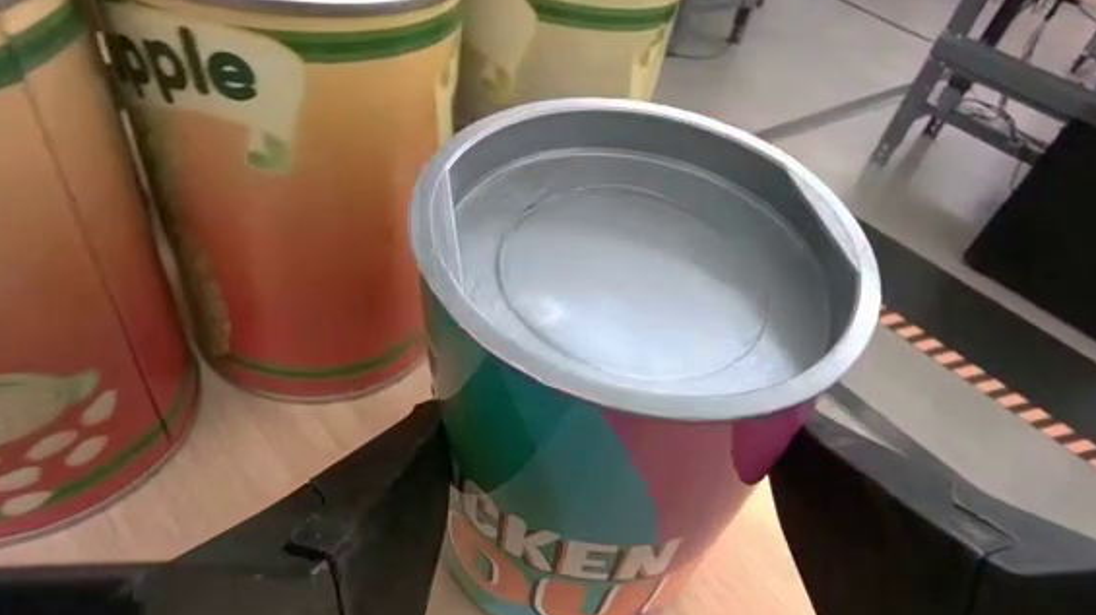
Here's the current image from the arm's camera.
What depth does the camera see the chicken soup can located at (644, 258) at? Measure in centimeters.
10.2 cm.

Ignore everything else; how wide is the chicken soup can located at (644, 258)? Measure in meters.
0.058 m.

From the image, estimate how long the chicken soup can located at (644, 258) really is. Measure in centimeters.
8.5 cm.

